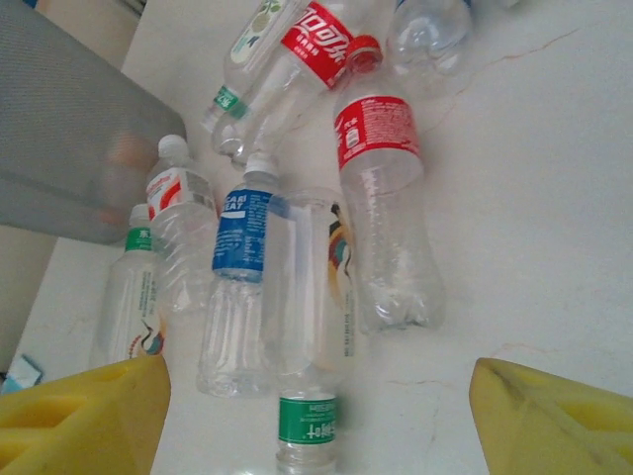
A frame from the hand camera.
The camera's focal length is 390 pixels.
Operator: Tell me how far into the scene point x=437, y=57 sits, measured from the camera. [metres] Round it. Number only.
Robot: 0.28
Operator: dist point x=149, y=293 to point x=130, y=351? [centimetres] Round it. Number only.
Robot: 6
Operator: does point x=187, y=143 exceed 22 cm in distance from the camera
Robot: Yep.
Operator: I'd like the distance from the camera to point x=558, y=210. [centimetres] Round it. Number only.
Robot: 24
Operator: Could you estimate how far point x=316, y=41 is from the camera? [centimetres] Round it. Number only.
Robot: 33
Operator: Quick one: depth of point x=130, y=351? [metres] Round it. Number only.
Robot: 0.38
